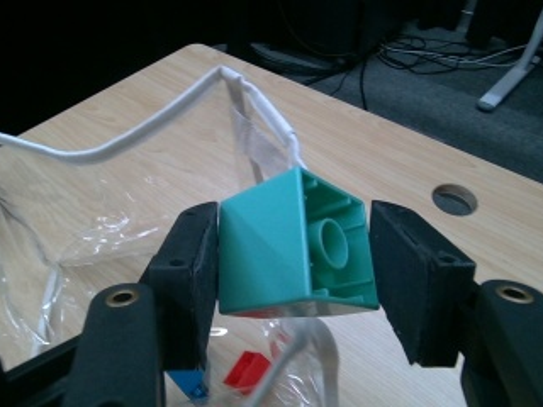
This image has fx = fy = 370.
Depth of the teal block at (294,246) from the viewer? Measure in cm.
8.3 cm
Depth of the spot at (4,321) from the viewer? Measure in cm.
35.1 cm
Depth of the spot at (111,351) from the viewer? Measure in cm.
5.3 cm
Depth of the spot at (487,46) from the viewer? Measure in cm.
186.7 cm
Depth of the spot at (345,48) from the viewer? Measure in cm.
168.1 cm
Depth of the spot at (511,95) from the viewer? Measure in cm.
161.6 cm
